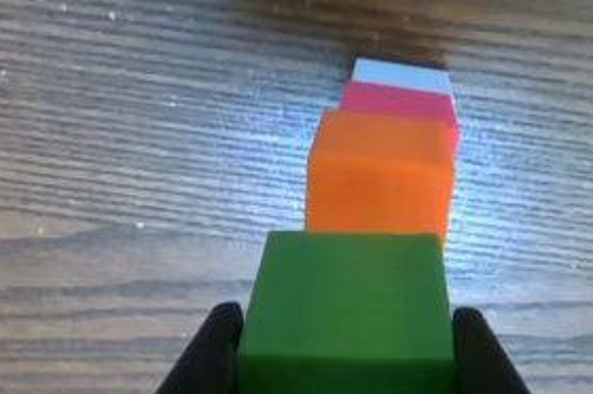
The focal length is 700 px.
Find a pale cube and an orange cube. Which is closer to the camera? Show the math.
Pale cube: pixel (399, 77), depth ≈ 18.1 cm
Orange cube: pixel (382, 183), depth ≈ 12.9 cm
Comparison: 12.9 < 18.1
Answer: orange cube
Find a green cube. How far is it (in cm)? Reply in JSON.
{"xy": [350, 380], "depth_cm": 8.2}
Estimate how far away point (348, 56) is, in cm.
19.4
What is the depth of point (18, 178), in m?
0.214
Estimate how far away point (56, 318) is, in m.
0.229
